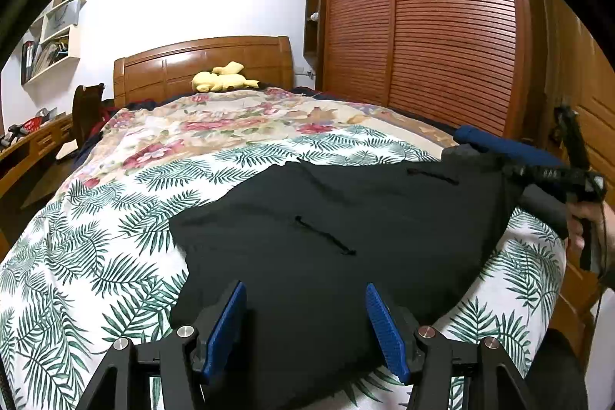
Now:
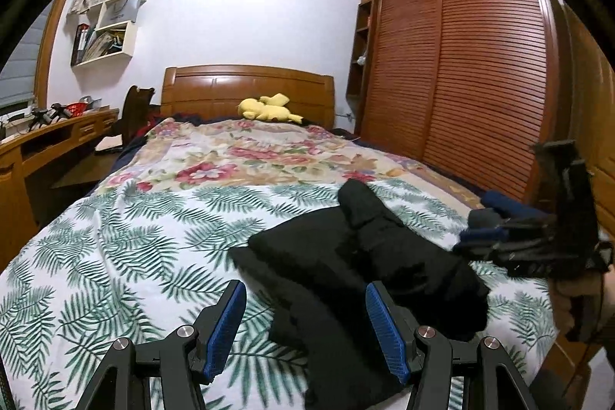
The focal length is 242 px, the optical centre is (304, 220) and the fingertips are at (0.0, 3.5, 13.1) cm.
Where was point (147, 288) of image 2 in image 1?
[79, 288]
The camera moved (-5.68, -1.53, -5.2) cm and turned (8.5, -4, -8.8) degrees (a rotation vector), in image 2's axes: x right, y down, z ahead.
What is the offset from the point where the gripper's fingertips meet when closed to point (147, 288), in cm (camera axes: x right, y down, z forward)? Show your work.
Same point in image 1: (79, 288)
Lens distortion: too large to triangulate
Estimated depth ~ 21.8 cm
Right of the camera ~ -17.3 cm
Down from the camera ~ 7.4 cm
Offset = (right, down, depth) - fingertips = (-17.3, 7.4, 21.8) - (0.0, 3.5, 13.1) = (-17.3, 3.9, 8.7) cm
Is that point where the fingertips would close? no
